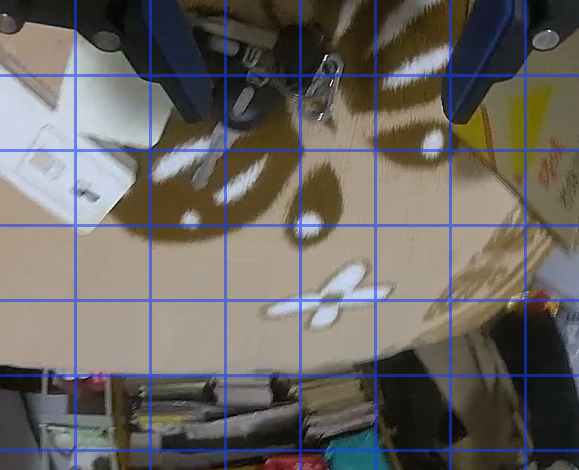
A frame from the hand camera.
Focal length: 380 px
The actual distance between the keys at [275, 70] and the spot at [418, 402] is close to 1041 millimetres.
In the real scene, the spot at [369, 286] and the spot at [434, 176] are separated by 114 millimetres, point to point.
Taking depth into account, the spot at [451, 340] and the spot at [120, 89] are 1061 millimetres apart.
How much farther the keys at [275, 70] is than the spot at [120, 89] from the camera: 28 millimetres.
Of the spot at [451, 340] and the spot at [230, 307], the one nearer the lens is the spot at [230, 307].
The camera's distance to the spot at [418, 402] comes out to 971 millimetres.
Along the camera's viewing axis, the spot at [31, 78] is 137 millimetres out.
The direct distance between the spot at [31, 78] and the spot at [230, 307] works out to 209 millimetres.
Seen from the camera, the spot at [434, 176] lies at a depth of 233 millimetres.
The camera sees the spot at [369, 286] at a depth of 310 millimetres.
